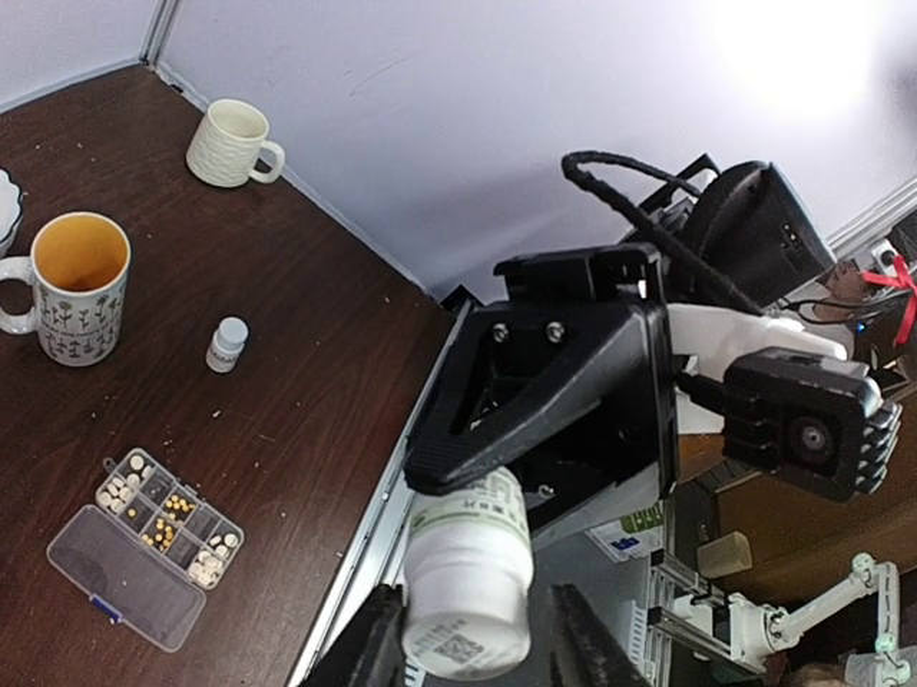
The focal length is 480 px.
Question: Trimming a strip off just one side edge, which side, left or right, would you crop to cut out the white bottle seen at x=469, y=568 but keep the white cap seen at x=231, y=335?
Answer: Right

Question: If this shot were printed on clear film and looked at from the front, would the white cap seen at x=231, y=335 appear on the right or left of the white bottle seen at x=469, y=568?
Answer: Left

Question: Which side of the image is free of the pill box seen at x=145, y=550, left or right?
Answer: Right

